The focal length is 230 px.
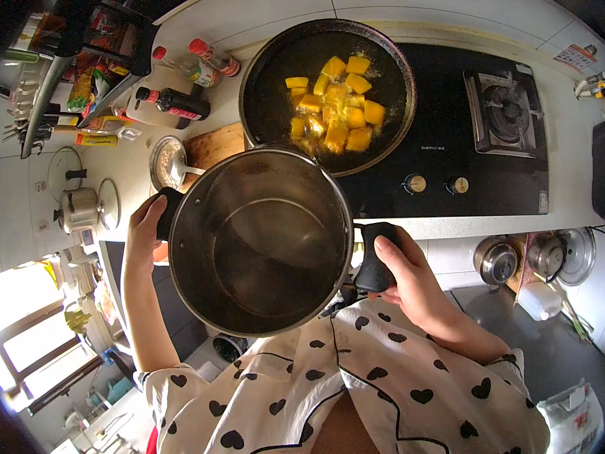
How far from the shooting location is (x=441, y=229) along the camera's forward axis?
47.6cm

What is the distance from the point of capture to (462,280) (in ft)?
3.442

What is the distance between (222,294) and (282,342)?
156 millimetres

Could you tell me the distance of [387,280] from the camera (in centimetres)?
22.8

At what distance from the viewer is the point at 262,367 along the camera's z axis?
0.236 m

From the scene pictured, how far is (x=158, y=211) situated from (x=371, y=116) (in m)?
0.366

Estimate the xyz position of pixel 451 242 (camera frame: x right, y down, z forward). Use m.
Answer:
(0.865, 0.094, 1.149)

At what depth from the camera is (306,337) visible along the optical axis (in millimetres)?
334

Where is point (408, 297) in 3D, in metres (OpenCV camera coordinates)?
(0.103, 0.070, 0.204)

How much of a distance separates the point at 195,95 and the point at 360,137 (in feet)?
1.685

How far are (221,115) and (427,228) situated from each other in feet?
2.022

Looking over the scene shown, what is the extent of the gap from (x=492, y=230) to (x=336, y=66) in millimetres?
519

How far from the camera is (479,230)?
449 mm

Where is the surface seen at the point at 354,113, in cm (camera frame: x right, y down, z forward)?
(8.6, -19.1, 34.9)

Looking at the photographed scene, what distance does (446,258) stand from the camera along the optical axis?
1.129 m

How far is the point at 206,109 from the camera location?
57.0cm

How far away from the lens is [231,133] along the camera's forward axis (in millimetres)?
552
